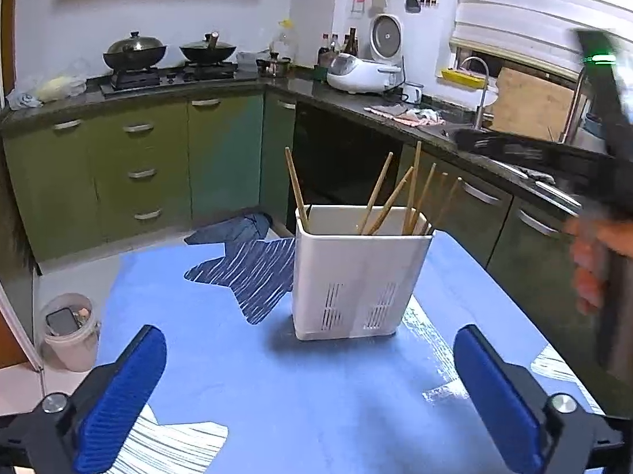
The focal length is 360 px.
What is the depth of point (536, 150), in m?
0.174
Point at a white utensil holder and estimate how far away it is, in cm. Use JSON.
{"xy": [357, 272], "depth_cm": 36.9}
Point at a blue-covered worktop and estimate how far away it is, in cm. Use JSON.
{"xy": [312, 430], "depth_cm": 31.9}
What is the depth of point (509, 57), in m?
1.222
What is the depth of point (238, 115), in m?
1.656
